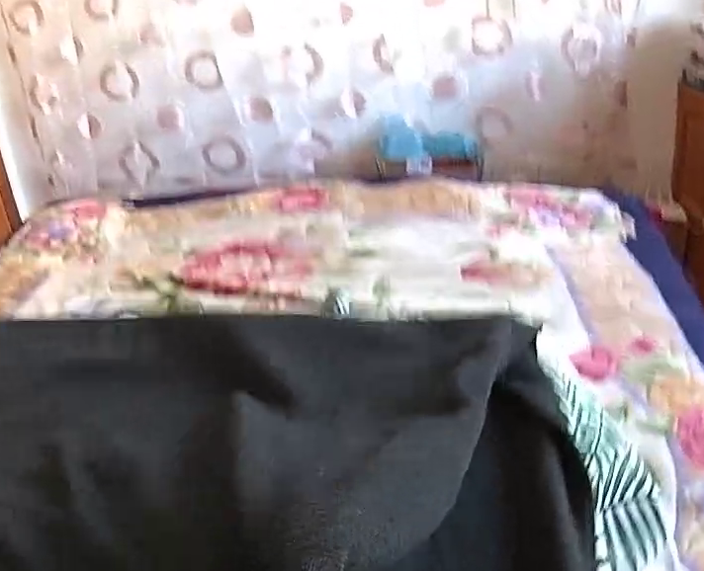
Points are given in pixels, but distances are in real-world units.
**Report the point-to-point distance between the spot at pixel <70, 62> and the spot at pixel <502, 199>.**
roughly 1.54 metres

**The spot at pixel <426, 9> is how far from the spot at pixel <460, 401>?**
roughly 1.81 metres

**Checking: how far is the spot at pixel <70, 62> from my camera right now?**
roughly 1.92 metres

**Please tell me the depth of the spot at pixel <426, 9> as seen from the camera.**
roughly 1.79 metres

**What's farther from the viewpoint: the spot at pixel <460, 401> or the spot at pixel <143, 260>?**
the spot at pixel <143, 260>

